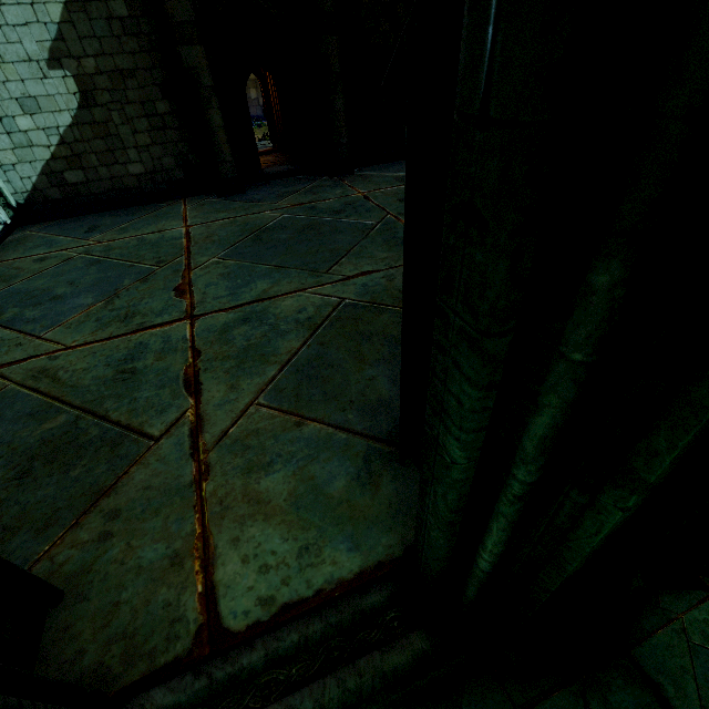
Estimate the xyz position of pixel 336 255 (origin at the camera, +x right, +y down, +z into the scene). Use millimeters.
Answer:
(-328, -1779, 6359)

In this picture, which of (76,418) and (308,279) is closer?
(76,418)

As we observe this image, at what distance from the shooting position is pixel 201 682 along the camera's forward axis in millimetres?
2059

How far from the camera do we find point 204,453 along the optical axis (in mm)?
3316

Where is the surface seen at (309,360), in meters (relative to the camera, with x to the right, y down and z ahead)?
(-0.53, 0.07, 4.22)

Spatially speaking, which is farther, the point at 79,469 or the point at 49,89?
the point at 49,89

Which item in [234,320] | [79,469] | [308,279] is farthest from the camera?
[308,279]

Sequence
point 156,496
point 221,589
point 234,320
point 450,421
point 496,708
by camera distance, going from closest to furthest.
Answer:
1. point 450,421
2. point 496,708
3. point 221,589
4. point 156,496
5. point 234,320

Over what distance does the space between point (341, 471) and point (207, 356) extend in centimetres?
240

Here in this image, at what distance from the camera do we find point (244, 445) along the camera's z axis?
11.0 ft

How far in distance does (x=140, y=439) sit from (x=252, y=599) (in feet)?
6.48

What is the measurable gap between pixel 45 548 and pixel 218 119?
31.0ft

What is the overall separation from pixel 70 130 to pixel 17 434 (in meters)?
8.48

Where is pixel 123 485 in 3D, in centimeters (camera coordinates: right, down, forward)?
(-203, 115, 311)

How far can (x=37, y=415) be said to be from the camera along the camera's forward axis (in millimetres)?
3830

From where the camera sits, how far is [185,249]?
7020 millimetres

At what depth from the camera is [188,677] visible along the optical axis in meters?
2.08

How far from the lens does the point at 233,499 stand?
2.95 meters

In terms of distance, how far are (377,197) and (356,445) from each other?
23.5ft

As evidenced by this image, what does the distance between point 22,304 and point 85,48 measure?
6319 millimetres

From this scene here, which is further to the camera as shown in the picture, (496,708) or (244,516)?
(244,516)

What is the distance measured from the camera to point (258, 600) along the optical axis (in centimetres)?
239

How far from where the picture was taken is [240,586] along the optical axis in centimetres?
246
